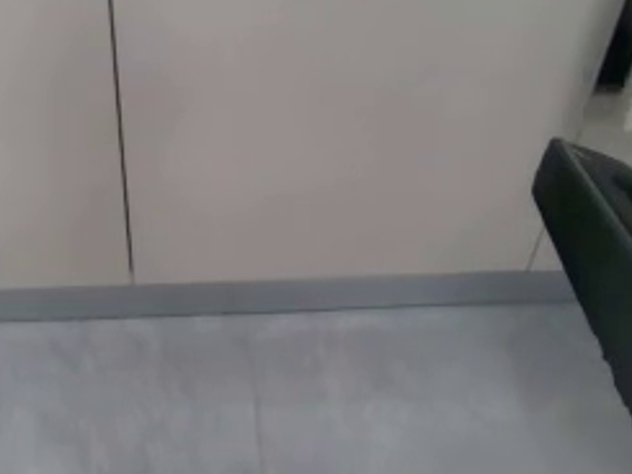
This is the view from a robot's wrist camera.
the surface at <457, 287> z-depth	40 inches.
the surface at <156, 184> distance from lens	30 inches.
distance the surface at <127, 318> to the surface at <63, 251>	7 inches.
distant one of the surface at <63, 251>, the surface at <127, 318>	The surface at <127, 318>.
